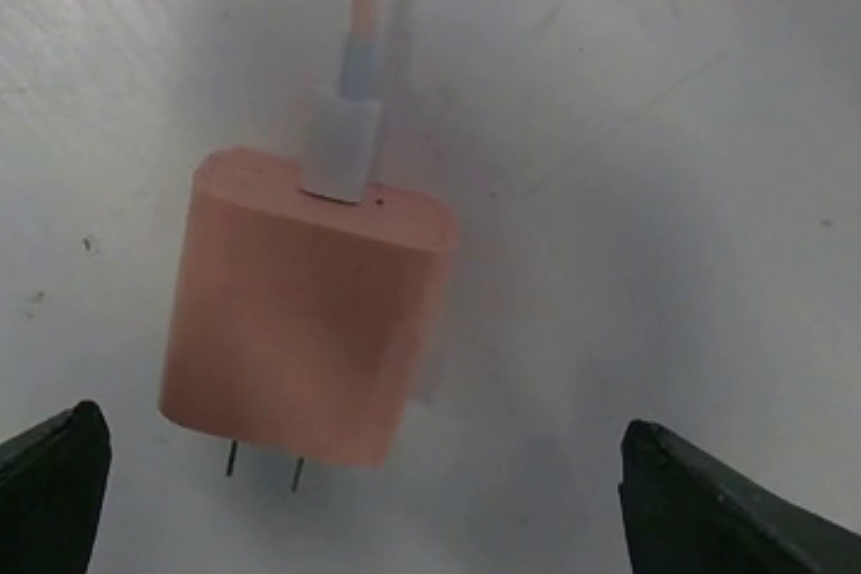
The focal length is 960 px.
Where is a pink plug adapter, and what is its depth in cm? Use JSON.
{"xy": [310, 295], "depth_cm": 15.1}
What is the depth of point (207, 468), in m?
0.197
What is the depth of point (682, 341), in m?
0.183
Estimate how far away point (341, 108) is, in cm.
16.5
